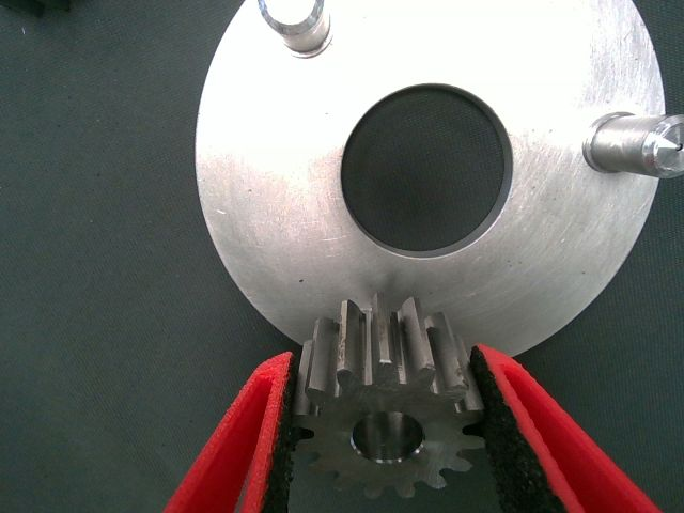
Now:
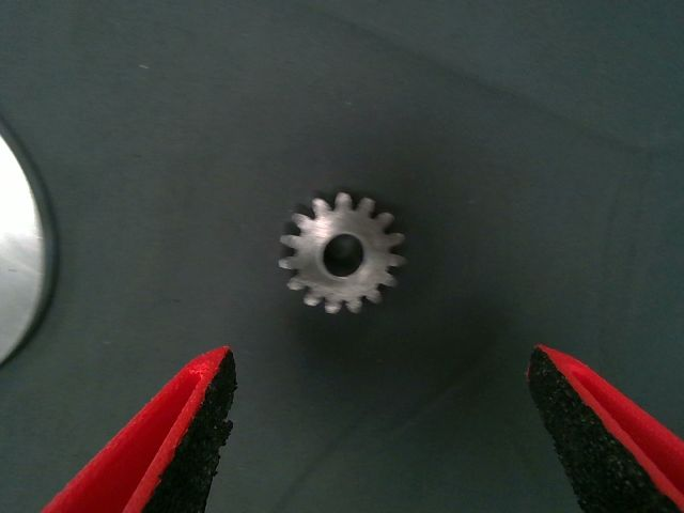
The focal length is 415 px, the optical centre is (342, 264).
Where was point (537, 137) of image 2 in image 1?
out of view
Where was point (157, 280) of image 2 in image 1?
[665, 313]
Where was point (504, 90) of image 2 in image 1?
out of view
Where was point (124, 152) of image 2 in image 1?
out of view
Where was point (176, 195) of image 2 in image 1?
out of view
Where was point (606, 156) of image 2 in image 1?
out of view
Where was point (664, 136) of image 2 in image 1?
out of view
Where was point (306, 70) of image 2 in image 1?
out of view
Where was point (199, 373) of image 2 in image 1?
on the gripper
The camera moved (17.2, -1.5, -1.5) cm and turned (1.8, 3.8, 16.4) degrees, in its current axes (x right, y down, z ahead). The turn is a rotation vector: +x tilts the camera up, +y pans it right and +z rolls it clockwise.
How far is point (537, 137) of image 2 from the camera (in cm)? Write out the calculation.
In image 1: out of view, so can't triangulate
Depth ≈ 16.2 cm
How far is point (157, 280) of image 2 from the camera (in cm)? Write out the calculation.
In image 1: (665, 313)
Lens distortion: small
Without the rotation = (665, 313) rotated by (-1.8, -3.8, -16.4) degrees = (626, 238)
Parallax in x = 626 − 157 = 469 px
Pixels from centre = 626 − 342 = 284 px
Depth = (focal length × move right − pixels from centre × move ahead) ÷ parallax = (415 × 17.2 − 284 × (-1.5)) ÷ 469 = (7138 − (-426)) ÷ 469 = 7564 ÷ 469 = 16.1 cm
